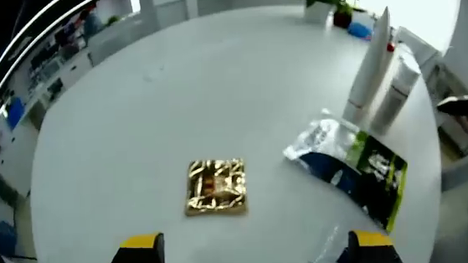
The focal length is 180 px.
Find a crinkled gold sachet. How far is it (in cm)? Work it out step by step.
Pixel: (215, 187)
Edges: (188, 188), (246, 185)
Size in pixels = √((246 − 188)² + (188 − 185)²) = 58 px
Real size ≈ 6.1 cm
Distance from the camera = focal length × real size ÷ size in pixels = 180 × 6.1 ÷ 58 = 18.9 cm
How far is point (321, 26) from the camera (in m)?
0.61
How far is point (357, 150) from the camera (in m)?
0.20
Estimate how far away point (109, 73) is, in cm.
39.2
